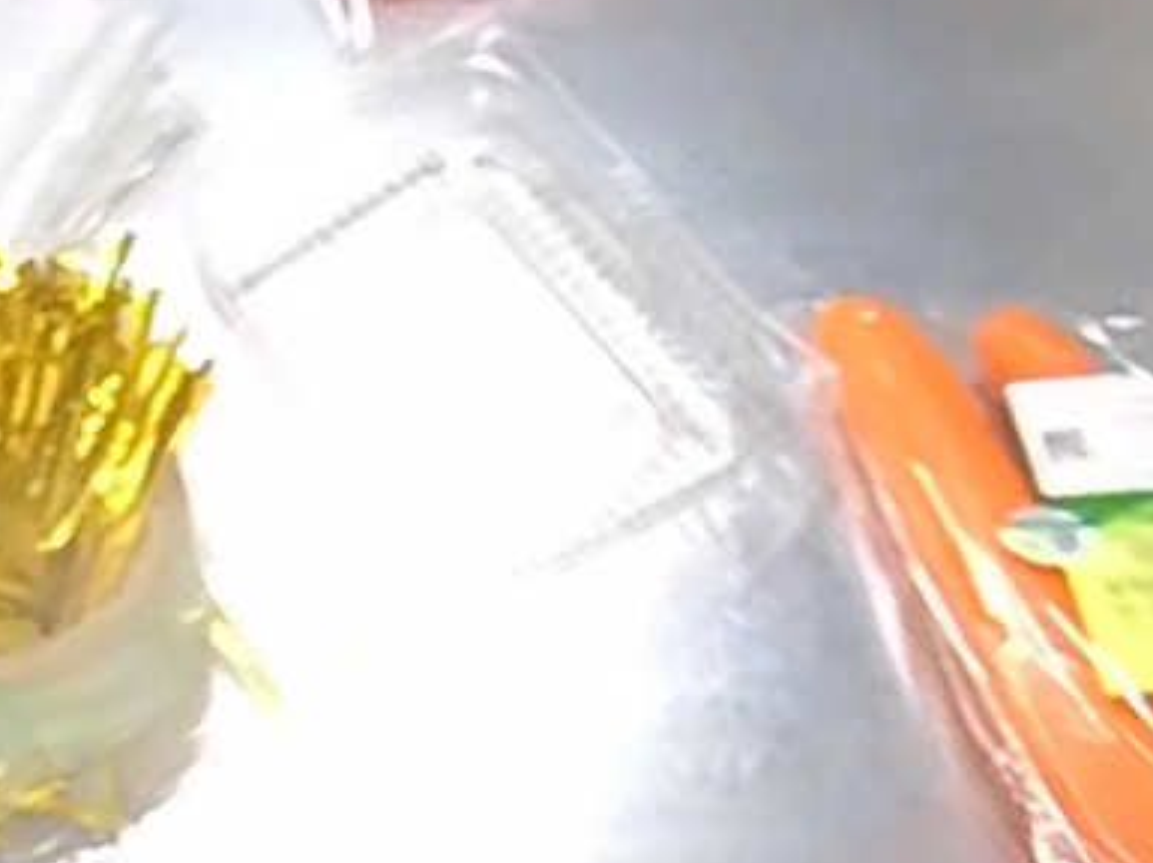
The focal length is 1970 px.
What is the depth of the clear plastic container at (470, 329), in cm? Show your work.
Endpoints: (368, 79), (615, 564)
Physical span ~ 17.3 cm
Apparent span = sqrt((615 - 368)**2 + (564 - 79)**2) = 544 px
Distance = focal length * physical span / apparent span = 1970 * 17.3 / 544 = 62.6 cm
